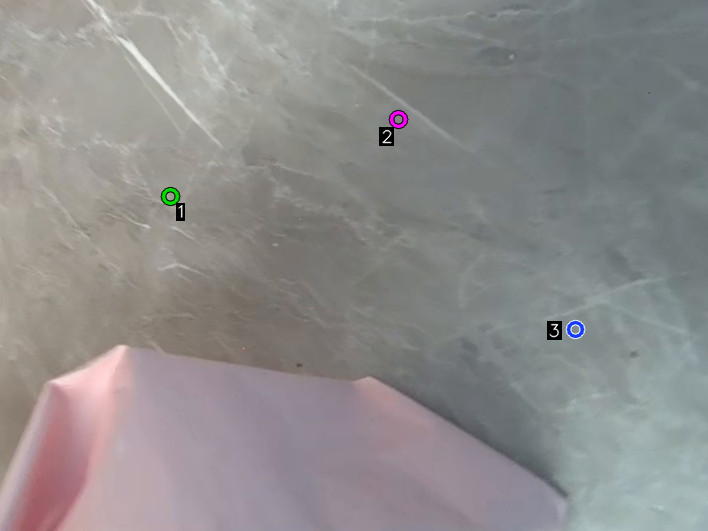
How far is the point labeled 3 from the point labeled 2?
Approx. 98mm.

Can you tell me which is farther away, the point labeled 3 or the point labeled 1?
The point labeled 1.

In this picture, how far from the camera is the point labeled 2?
Approx. 238mm.

